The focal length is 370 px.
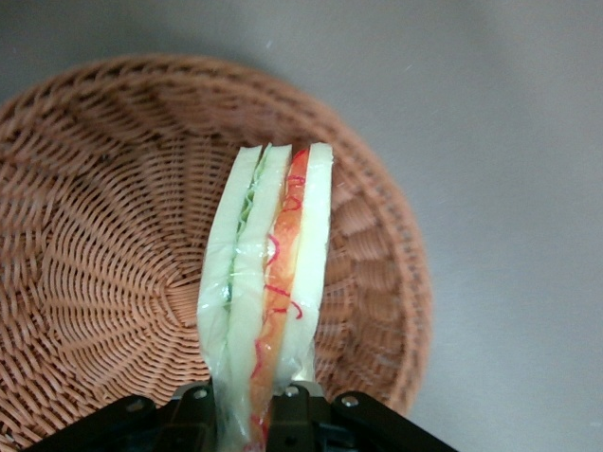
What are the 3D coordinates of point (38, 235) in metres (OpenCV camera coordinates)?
(-0.174, 0.006, 0.242)

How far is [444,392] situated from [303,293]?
0.658 ft

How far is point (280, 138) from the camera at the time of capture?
213 mm

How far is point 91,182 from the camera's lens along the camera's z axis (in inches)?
9.45

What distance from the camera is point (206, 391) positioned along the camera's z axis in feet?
0.404

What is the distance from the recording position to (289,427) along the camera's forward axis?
9.4 centimetres

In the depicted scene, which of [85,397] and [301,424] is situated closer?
[301,424]

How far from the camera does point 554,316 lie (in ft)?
0.871

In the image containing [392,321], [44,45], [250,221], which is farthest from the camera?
[44,45]

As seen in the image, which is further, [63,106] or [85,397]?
[85,397]

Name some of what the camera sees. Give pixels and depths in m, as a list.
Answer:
- basket [101,284]: 0.248 m
- sandwich [272,284]: 0.138 m

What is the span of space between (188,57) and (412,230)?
14.8 centimetres

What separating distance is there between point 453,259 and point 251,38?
0.665 ft

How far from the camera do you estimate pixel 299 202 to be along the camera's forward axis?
156mm

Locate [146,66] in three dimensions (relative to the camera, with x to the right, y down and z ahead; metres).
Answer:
(-0.079, -0.082, 0.189)

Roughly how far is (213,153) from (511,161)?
200 millimetres

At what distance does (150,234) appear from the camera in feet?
0.796

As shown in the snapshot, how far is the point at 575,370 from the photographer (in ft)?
0.892
